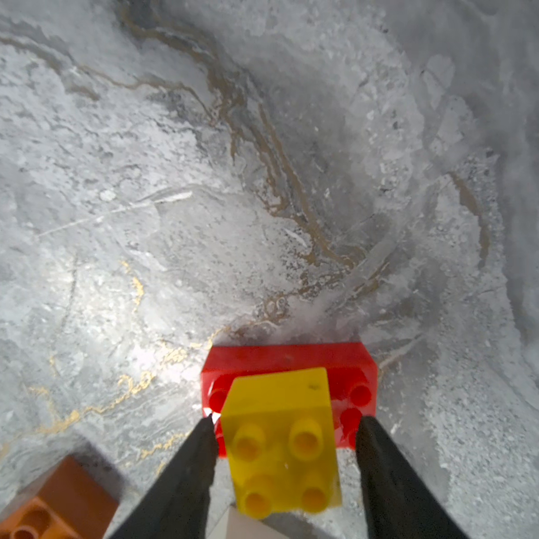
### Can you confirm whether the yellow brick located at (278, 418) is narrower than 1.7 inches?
Yes.

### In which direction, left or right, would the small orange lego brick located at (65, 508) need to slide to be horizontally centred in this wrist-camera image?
Right.

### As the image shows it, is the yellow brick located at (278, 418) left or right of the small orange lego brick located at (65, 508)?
Right.

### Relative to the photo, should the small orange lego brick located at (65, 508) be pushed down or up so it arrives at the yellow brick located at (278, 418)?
Up.

